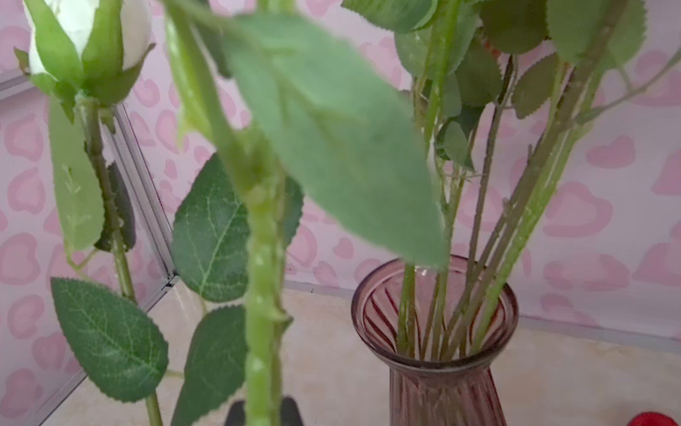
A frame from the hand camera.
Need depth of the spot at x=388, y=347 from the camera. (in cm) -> 28.3 cm
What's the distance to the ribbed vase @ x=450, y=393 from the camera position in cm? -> 28.8 cm
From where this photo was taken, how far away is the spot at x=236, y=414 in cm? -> 8.7 cm
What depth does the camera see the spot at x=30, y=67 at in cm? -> 14.0 cm
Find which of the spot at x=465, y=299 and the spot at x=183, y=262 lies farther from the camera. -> The spot at x=465, y=299
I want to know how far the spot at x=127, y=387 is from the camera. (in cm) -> 13.3 cm
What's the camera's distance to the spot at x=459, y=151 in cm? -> 28.6 cm
